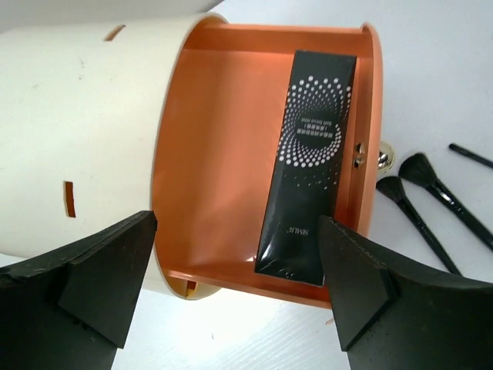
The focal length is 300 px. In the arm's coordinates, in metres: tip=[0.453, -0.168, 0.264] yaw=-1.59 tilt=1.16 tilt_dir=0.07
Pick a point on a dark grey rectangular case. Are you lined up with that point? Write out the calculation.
Dark grey rectangular case: at (308, 162)
Going straight down, the gripper lands at: (254, 234)
Offset right in the picture ≈ 0.037 m
Offset up in the picture ≈ 0.037 m
Picture right, in the arm's axes = (cos(yaw), sin(yaw)) = (cos(-1.59), sin(-1.59)) = (-0.019, -1.000)
Picture up, in the arm's axes = (-sin(yaw), cos(yaw)) = (1.000, -0.019)
Move = offset right * picture right + offset up * picture up = 0.037 * (-0.019, -1.000) + 0.037 * (1.000, -0.019) = (0.036, -0.038) m
Target = tip + move = (0.453, -0.168) + (0.036, -0.038) = (0.489, -0.206) m
Distance to move = sqrt(0.036^2 + (-0.038)^2) = 0.052 m
Lined up (within 0.02 m)? 0.052 >= 0.02, so no
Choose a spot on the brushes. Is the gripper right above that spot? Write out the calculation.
Brushes: at (444, 194)
Going straight down, the gripper lands at: (254, 234)
Offset right in the picture ≈ 0.195 m
Offset up in the picture ≈ 0.064 m
Picture right, in the arm's axes = (cos(yaw), sin(yaw)) = (cos(-1.59), sin(-1.59)) = (-0.019, -1.000)
Picture up, in the arm's axes = (-sin(yaw), cos(yaw)) = (1.000, -0.019)
Move = offset right * picture right + offset up * picture up = 0.195 * (-0.019, -1.000) + 0.064 * (1.000, -0.019) = (0.060, -0.196) m
Target = tip + move = (0.453, -0.168) + (0.060, -0.196) = (0.513, -0.364) m
Distance to move = sqrt(0.060^2 + (-0.196)^2) = 0.205 m
Lined up (within 0.02 m)? 0.205 >= 0.02, so no
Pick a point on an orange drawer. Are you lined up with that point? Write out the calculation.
Orange drawer: at (224, 154)
Going straight down, the gripper lands at: (254, 234)
Offset right in the picture ≈ -0.023 m
Offset up in the picture ≈ 0.060 m
Picture right, in the arm's axes = (cos(yaw), sin(yaw)) = (cos(-1.59), sin(-1.59)) = (-0.019, -1.000)
Picture up, in the arm's axes = (-sin(yaw), cos(yaw)) = (1.000, -0.019)
Move = offset right * picture right + offset up * picture up = -0.023 * (-0.019, -1.000) + 0.060 * (1.000, -0.019) = (0.060, 0.022) m
Target = tip + move = (0.453, -0.168) + (0.060, 0.022) = (0.513, -0.146) m
Distance to move = sqrt(0.060^2 + 0.022^2) = 0.064 m
Lined up (within 0.02 m)? 0.064 >= 0.02, so no
